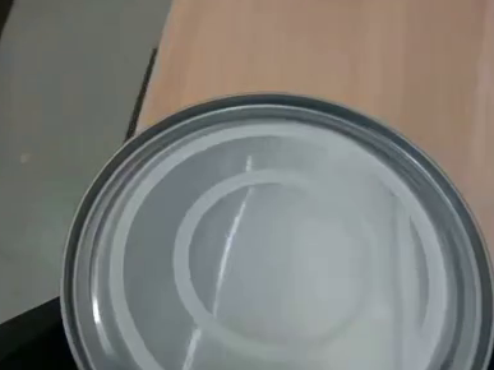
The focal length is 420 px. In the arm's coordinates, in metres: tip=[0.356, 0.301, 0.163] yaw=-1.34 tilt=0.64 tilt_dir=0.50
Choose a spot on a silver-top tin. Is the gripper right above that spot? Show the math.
Silver-top tin: at (280, 276)
Where the gripper would land: (267, 298)
Error right in the image ≈ 0.006 m
Error up in the image ≈ 0.002 m
Image right, in the arm's axes = (cos(yaw), sin(yaw)) = (cos(-1.34), sin(-1.34)) = (0.229, -0.973)
Image up, in the arm's axes = (-sin(yaw), cos(yaw)) = (0.973, 0.229)
Move = error right × image right + error up × image up = 0.006 × (0.229, -0.973) + 0.002 × (0.973, 0.229) = (0.003, -0.005) m
New position = tip + move = (0.356, 0.301) + (0.003, -0.005) = (0.359, 0.296) m
Length of the move = √(0.003² + (-0.005)²) = 0.006 m
Lined up (within 0.02 m)? 0.006 < 0.02, so yes
